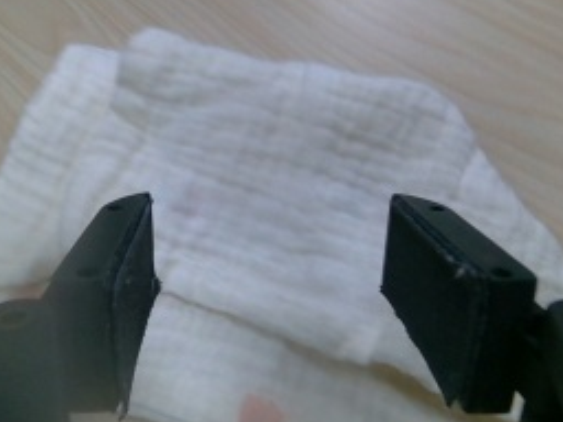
distant one of the spot at pixel column 267, row 317, the cloth at column 280, row 190	the cloth at column 280, row 190
the spot at pixel column 199, row 38 camera depth	24.0 cm
the spot at pixel column 304, row 143 observed depth	20.5 cm
the spot at pixel column 78, row 38 observed depth	24.4 cm
the spot at pixel column 185, row 170 depth (from camera)	20.0 cm
estimated depth of the spot at pixel column 478, row 181	19.4 cm
depth at the spot at pixel column 278, row 231	18.5 cm
